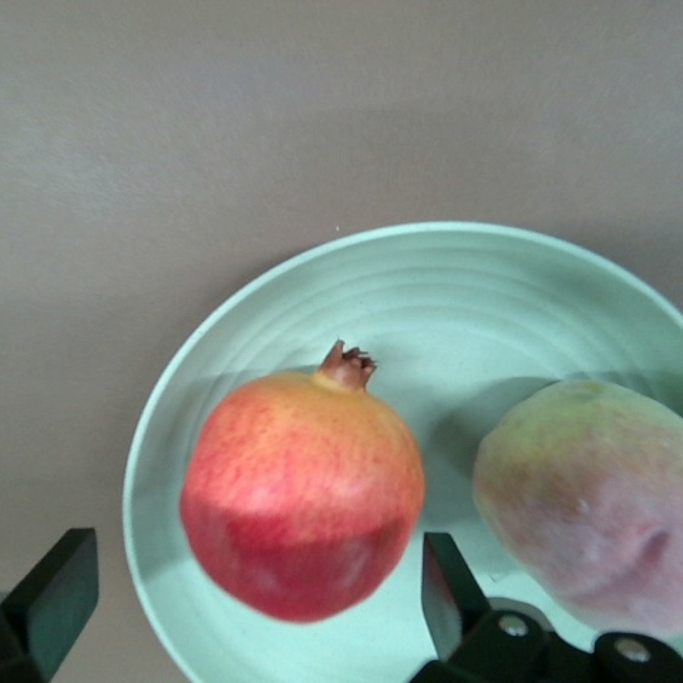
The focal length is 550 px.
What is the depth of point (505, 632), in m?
0.102
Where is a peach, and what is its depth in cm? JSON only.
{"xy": [611, 503], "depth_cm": 14.7}
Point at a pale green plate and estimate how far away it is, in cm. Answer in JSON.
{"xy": [525, 278], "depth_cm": 19.0}
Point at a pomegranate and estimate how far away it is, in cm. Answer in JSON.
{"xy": [300, 491], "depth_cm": 15.0}
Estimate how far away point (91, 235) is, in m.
0.208
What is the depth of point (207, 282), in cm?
20.9
